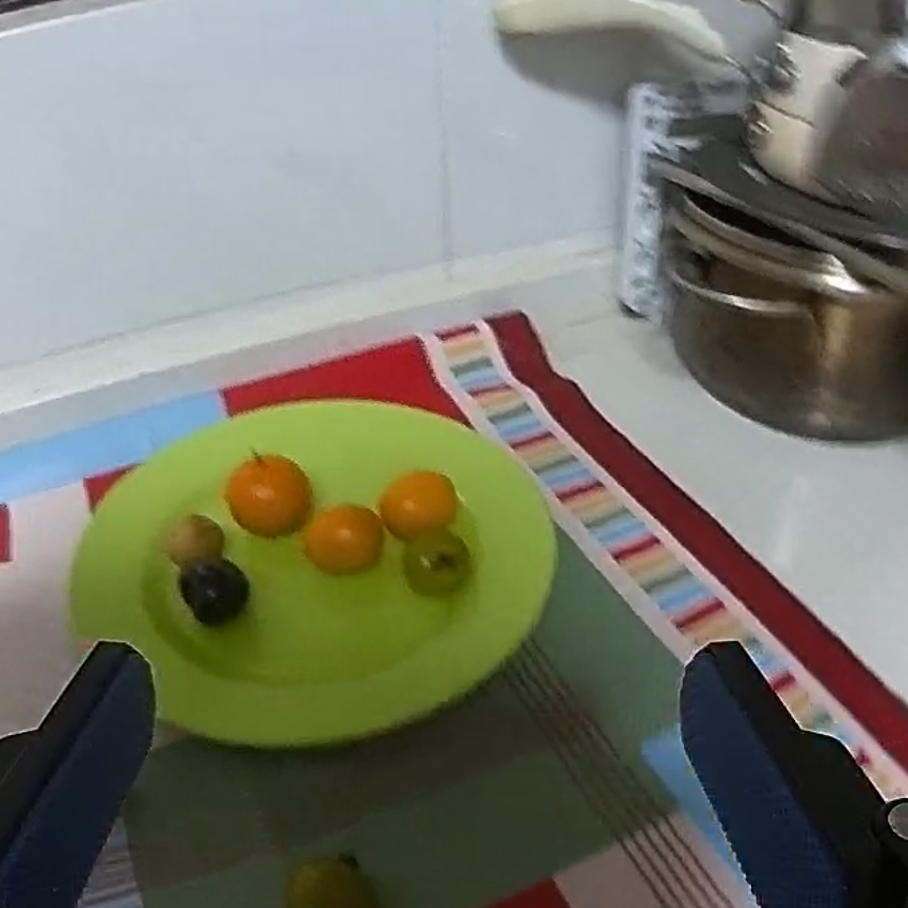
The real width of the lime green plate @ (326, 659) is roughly 21.7 cm.
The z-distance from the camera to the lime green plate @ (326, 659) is 33.0 cm.
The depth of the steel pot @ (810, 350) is 41.0 cm.
